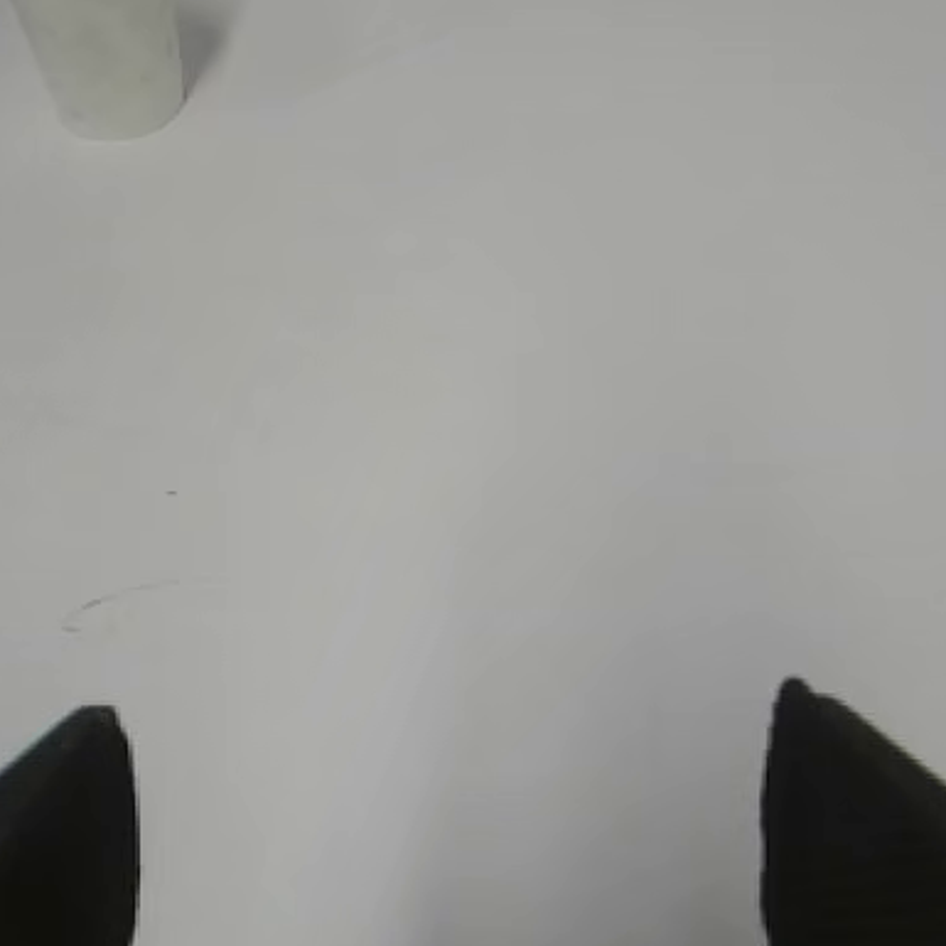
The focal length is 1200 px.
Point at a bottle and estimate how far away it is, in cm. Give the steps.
Position in the image: (101, 35)
Edges: (38, 60), (180, 60)
Apparent size = 180 - 38 = 142 px
True size: about 5.5 cm
Distance = focal length * true size / apparent size = 1200 * 5.5 / 142 = 46.5 cm
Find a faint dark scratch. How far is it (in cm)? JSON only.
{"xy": [74, 617], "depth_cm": 37.5}
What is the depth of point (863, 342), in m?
0.436
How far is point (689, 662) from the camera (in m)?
0.365
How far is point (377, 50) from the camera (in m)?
0.536
